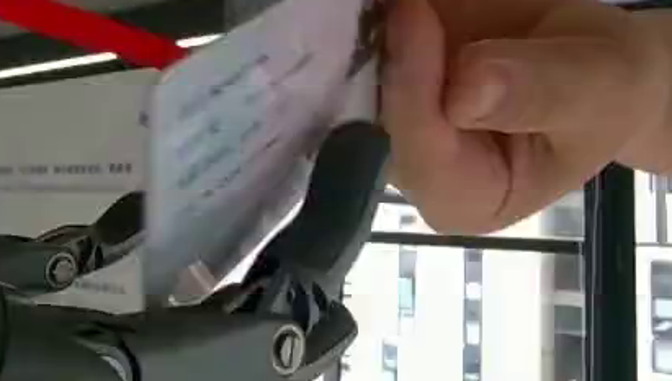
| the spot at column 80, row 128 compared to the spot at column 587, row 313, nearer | the spot at column 587, row 313 |
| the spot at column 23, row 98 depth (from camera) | 3.9 metres |
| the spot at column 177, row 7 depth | 3.3 metres |
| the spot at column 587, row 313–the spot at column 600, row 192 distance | 0.5 metres |
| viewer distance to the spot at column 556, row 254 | 3.5 metres |
